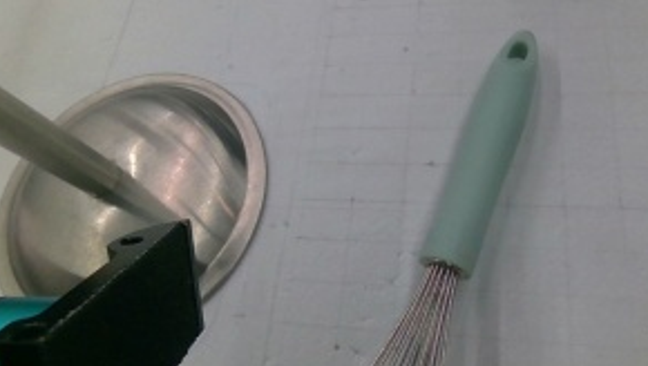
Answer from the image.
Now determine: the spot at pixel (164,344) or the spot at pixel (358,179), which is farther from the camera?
The spot at pixel (358,179)
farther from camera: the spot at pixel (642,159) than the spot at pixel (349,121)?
Nope
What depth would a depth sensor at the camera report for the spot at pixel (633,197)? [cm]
19.4 cm
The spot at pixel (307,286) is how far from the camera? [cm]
21.6 cm
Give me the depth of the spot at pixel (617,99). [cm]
21.5 cm
